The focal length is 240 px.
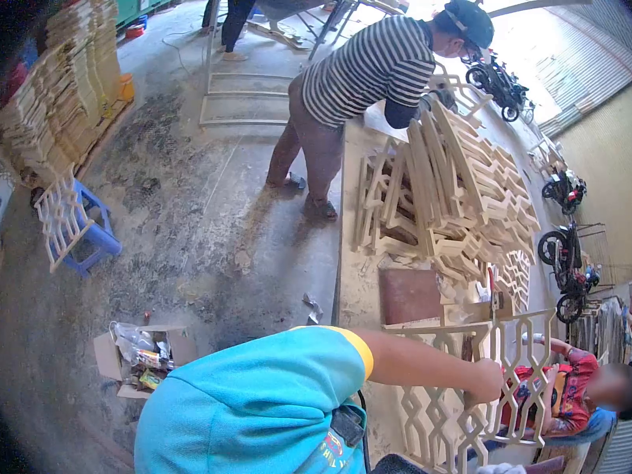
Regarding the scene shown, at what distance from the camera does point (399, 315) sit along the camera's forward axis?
0.593m

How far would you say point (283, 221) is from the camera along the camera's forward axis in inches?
59.56

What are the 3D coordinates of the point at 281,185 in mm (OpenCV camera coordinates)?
(-224, -335, 1538)

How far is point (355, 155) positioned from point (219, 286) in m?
0.983

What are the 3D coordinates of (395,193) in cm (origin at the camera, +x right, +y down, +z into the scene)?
(21.5, -12.1, 63.1)

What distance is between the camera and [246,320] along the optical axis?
3.986ft

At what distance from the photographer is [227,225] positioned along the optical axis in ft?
4.571

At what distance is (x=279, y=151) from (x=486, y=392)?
1406 millimetres

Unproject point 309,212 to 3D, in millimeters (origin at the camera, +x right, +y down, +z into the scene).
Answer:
(-45, -158, 1586)

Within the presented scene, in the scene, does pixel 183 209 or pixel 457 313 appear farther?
pixel 183 209

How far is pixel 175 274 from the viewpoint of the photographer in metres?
1.190

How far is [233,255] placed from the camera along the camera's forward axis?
4.387 feet

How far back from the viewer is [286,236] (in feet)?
4.904

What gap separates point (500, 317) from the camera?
583 millimetres

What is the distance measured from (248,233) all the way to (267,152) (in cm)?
64.2

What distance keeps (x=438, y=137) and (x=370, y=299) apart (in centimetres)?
45.9

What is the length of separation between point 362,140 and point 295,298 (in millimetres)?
942

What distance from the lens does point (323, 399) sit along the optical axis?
0.168 m

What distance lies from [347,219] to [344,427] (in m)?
0.555
